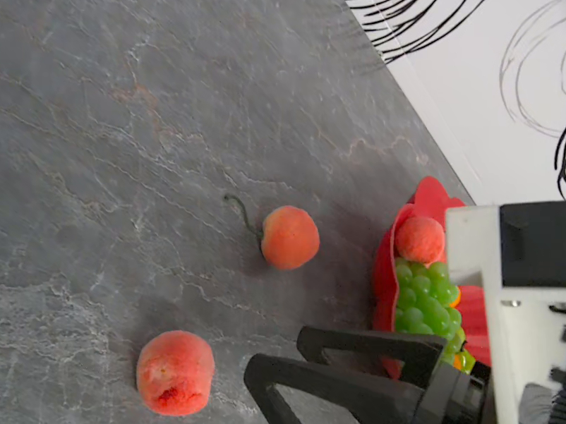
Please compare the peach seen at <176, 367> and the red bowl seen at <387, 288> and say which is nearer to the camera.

The peach

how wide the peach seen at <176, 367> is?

4.0 centimetres

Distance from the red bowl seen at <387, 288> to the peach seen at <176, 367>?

22.5 centimetres

